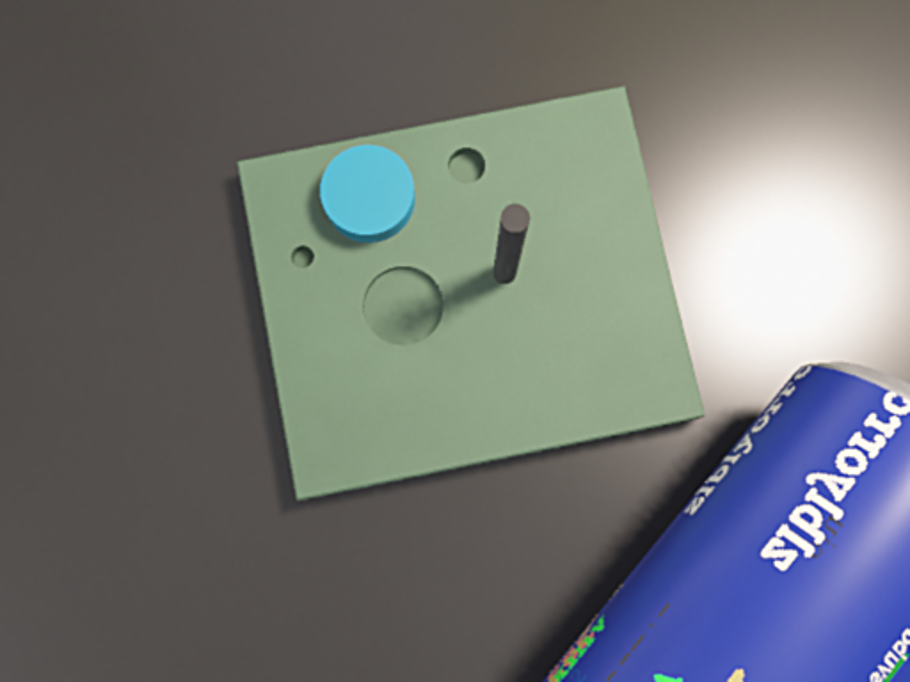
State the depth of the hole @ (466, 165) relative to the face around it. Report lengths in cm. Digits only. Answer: 0.5
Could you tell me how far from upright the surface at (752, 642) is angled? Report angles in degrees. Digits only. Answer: 71
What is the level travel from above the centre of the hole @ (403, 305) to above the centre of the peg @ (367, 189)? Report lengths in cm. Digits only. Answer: 3.1
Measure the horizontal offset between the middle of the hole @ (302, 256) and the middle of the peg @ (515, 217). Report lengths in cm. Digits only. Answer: 5.5
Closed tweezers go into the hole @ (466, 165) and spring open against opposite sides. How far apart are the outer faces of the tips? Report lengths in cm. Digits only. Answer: 1.1
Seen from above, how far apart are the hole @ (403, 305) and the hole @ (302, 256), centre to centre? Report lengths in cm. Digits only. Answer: 3.1
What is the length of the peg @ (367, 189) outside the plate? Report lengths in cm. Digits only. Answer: 0.9
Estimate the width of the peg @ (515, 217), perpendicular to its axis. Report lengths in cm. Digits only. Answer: 0.7
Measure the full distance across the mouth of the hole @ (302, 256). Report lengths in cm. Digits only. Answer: 0.6
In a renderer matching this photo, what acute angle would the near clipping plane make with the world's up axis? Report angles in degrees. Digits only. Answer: 81
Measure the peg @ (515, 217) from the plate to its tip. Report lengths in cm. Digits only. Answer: 5.3
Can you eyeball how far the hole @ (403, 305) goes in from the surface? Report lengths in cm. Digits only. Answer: 0.3
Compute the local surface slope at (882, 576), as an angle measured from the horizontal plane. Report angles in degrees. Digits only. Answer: 2
